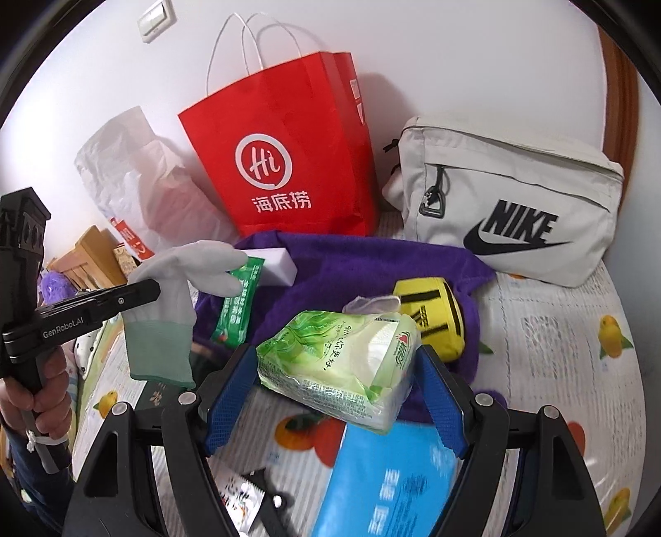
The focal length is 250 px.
Input: Next: depth of the spot at (484, 174) minus depth of the spot at (185, 350). Answer in inches.
Output: 1.4 inches.
Input: What's the camera depth reading for the spot at (269, 147) (inches)?
Output: 10.8 inches.
Input: depth of the spot at (319, 453)
Answer in inches.
Output: 7.9 inches.
